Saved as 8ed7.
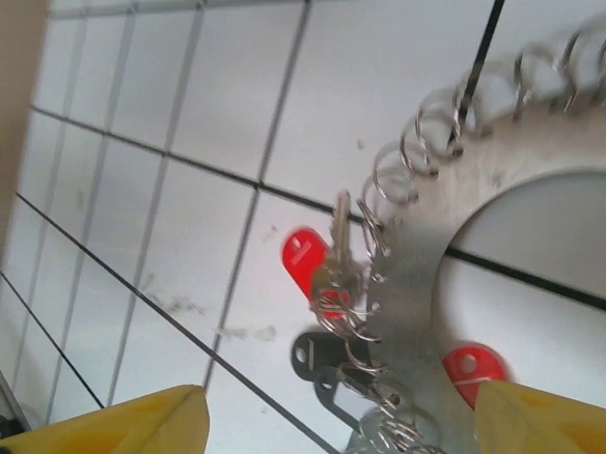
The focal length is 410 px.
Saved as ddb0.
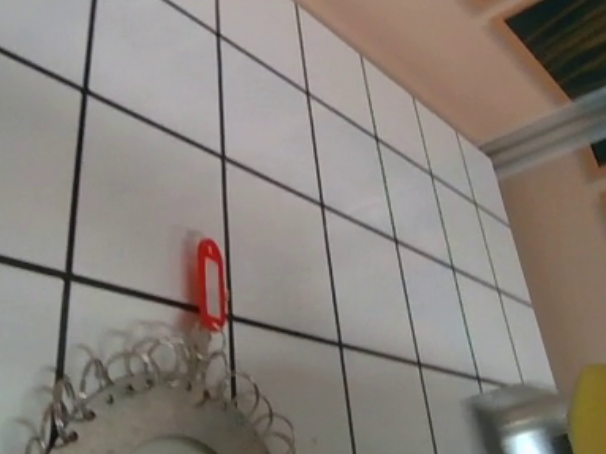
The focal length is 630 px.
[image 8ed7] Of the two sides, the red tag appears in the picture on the right.
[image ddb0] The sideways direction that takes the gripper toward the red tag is left.
